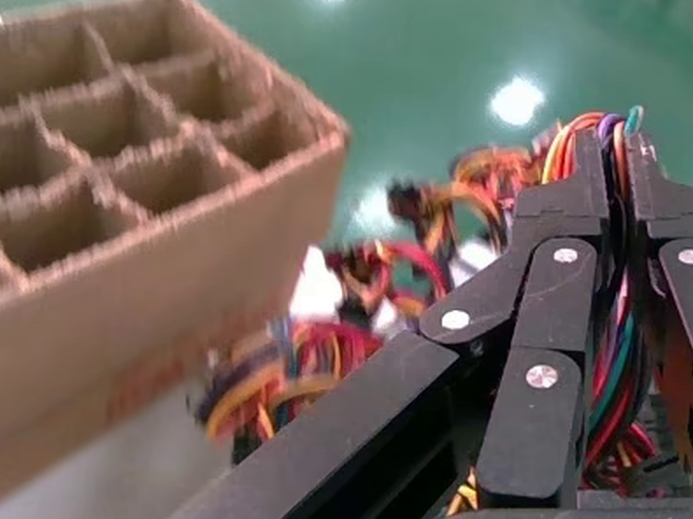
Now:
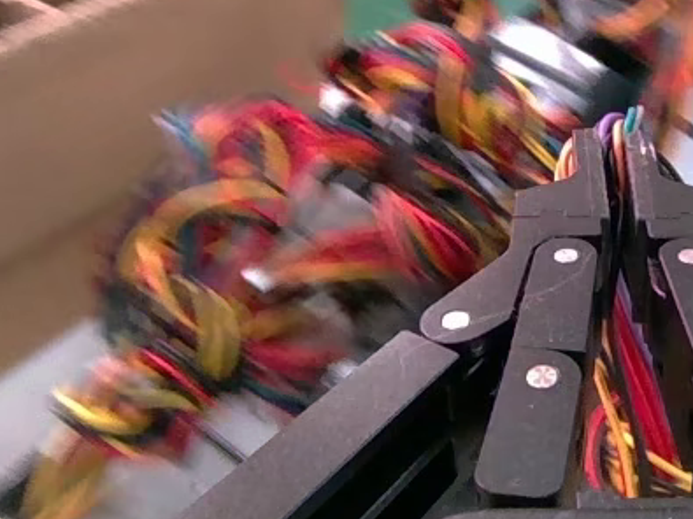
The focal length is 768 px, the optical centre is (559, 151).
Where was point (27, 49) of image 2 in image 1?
[133, 250]
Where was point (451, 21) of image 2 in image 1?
[424, 231]
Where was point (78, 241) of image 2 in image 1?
[116, 380]
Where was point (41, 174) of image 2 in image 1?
[113, 333]
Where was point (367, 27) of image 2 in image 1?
hidden
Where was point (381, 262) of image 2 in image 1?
hidden
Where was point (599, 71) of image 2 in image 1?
hidden
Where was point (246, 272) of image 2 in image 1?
hidden
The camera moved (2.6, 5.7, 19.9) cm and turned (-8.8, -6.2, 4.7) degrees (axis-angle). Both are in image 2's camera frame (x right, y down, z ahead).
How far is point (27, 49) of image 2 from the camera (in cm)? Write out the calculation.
In image 1: (133, 250)
Lens distortion: too large to triangulate
Estimated depth ≈ 37.1 cm
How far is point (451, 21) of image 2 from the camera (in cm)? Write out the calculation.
In image 1: (424, 231)
Lens distortion: small
Corrected for the turn = (424, 231) rotated by (8.8, 6.2, -4.7) degrees = (511, 120)
Parallax in y = 120 − 21 = 99 px
Pixels from centre = 120 − 151 = -31 px
Depth = (focal length × move down − pixels from centre × move ahead) ÷ parallax = (768 × 5.7 − (-31) × 19.9) ÷ 99 = (4377.6 − (-616.9)) ÷ 99 = 4994.5 ÷ 99 = 50.4 cm
